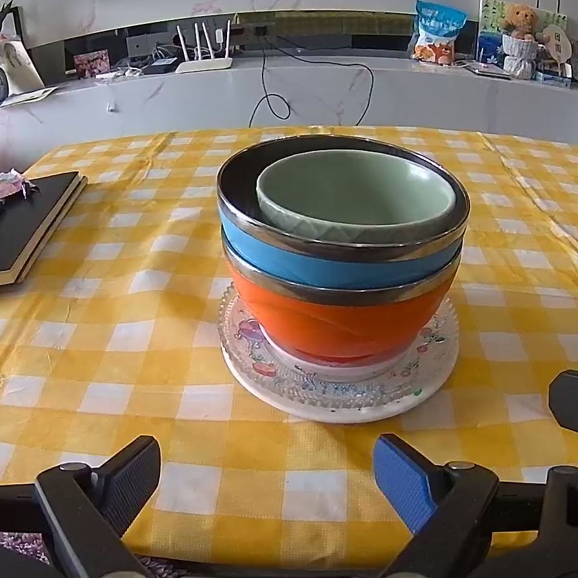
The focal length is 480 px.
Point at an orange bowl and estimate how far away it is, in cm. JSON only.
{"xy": [326, 331], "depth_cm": 21.3}
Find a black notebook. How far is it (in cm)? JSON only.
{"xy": [4, 252], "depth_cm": 36.4}
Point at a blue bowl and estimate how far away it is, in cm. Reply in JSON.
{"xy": [283, 264], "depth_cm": 19.6}
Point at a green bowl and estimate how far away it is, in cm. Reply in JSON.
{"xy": [329, 194], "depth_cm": 24.4}
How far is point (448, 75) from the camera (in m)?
1.36
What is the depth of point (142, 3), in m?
1.45
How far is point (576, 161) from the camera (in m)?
0.53
